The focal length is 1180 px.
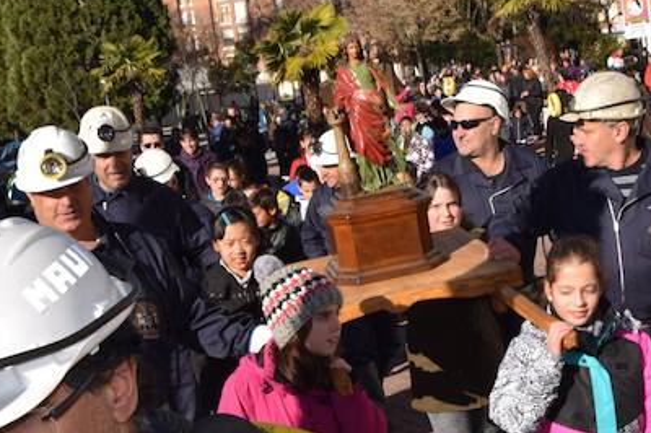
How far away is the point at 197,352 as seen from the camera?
6.19 metres

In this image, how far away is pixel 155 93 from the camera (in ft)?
102

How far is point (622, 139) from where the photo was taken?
5.52 m

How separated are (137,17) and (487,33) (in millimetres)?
11621

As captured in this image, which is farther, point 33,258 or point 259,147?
point 259,147

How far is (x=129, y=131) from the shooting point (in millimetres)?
6426

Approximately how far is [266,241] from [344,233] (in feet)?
10.4

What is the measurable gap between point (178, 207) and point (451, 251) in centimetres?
172

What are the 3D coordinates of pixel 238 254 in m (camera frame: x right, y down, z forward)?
(-0.45, 0.20, 6.18)

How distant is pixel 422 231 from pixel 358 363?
2142 millimetres

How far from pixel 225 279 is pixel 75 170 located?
136 centimetres

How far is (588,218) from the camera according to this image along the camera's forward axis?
18.3 feet

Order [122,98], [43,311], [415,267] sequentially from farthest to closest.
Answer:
[122,98], [415,267], [43,311]

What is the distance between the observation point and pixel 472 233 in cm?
587

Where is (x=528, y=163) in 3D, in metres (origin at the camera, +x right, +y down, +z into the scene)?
(1.19, -0.31, 6.89)

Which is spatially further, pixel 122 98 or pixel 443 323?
pixel 122 98

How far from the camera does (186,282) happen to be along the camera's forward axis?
521 centimetres

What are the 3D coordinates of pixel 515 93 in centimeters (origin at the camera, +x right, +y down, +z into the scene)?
(453, -293, 2823)

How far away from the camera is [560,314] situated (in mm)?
4228

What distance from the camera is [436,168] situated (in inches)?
287

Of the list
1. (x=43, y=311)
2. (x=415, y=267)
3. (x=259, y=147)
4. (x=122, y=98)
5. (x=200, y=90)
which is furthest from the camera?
(x=200, y=90)

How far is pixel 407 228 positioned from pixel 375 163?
0.49 m

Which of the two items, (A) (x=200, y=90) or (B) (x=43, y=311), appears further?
(A) (x=200, y=90)
